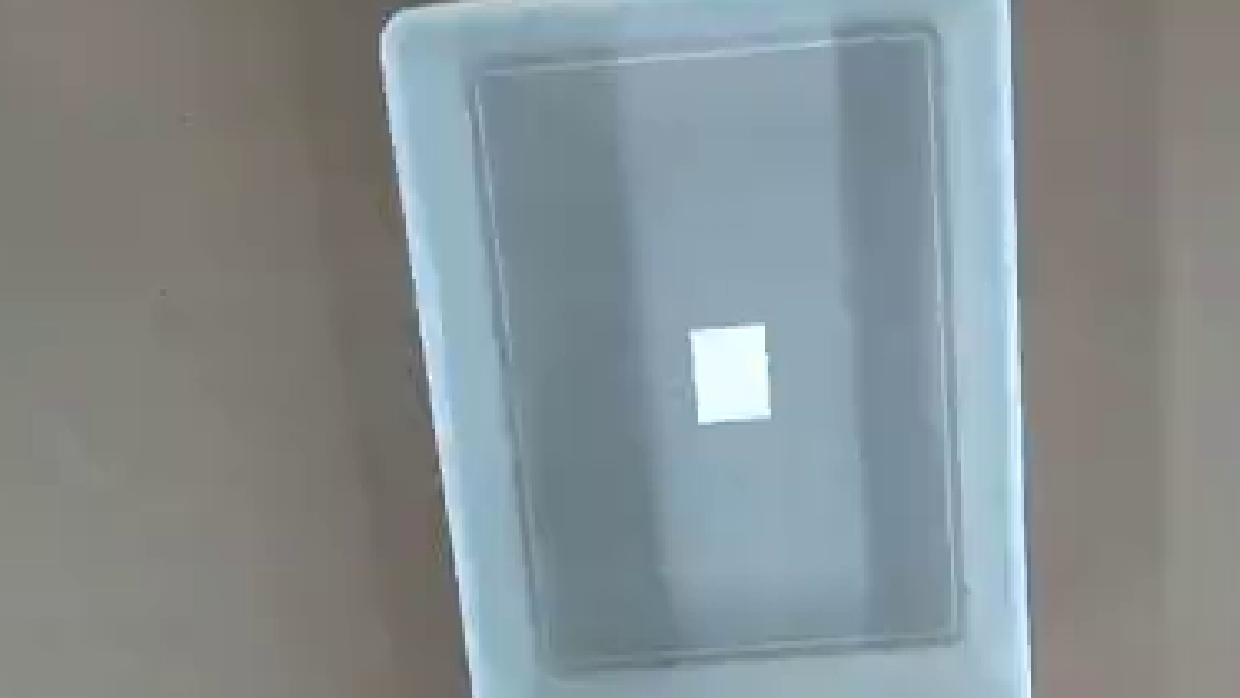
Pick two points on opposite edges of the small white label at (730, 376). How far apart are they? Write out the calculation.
Actual size ~ 4.4 cm
Opposite edges: (726, 326), (734, 419)
Size in the image = sqrt((734 - 726)**2 + (419 - 326)**2) = 93 px
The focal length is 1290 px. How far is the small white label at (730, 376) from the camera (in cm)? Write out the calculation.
Depth = focal length * actual size / size in the image = 1290 * 4.4 / 93 = 61.0 cm
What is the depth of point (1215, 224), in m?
0.59
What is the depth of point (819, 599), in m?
0.64
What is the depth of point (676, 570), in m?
0.64
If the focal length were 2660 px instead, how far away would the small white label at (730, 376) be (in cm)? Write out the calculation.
Depth = focal length * actual size / size in the image = 2660 * 4.4 / 93 = 125.8 cm
